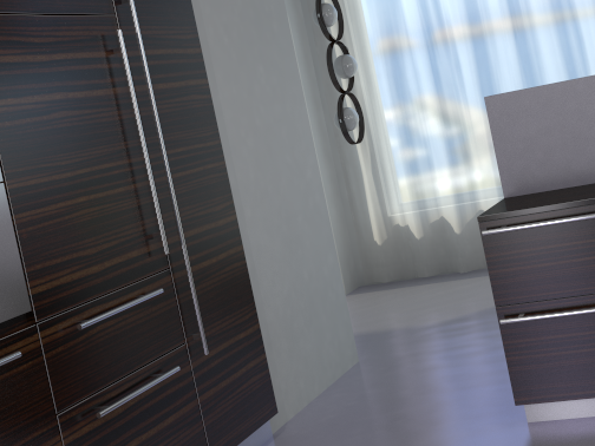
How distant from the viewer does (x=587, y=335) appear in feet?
13.0

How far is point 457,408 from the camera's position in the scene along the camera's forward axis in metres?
4.57

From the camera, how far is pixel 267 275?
5.02 m

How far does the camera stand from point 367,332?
6490mm

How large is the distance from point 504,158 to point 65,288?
6.27 feet

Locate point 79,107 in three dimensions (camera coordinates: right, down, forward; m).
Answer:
(-0.77, -0.41, 3.81)

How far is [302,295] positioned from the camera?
532 centimetres

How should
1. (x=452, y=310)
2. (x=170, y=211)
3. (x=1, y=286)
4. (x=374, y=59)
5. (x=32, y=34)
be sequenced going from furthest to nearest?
1. (x=374, y=59)
2. (x=452, y=310)
3. (x=170, y=211)
4. (x=32, y=34)
5. (x=1, y=286)

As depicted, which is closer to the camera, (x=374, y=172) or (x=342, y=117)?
(x=342, y=117)

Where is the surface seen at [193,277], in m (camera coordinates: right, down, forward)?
(-0.42, 0.22, 4.32)

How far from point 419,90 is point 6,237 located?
4.70m

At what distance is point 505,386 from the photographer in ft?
15.5

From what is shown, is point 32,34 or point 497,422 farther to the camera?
point 497,422

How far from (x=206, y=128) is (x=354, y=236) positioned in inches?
144

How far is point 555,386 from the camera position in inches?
159

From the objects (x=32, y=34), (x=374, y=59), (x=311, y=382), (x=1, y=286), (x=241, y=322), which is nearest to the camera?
(x=1, y=286)

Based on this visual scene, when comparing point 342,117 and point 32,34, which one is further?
point 342,117

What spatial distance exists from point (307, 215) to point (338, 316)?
586 mm

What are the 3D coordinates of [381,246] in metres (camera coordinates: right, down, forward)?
(0.64, 0.17, 7.90)

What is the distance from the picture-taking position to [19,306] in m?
3.41

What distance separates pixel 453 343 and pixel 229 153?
1.74 m

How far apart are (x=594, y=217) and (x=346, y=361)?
7.11 ft

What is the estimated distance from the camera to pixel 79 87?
12.5 feet
